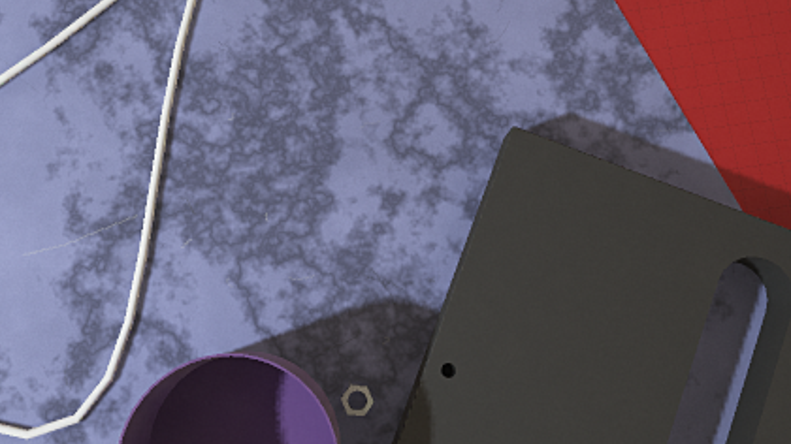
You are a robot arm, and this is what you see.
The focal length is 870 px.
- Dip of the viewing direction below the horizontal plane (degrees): 82
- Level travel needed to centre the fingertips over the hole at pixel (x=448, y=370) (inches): 1.9
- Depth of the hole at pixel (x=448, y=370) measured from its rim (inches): 0.5
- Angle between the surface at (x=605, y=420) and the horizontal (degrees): 0
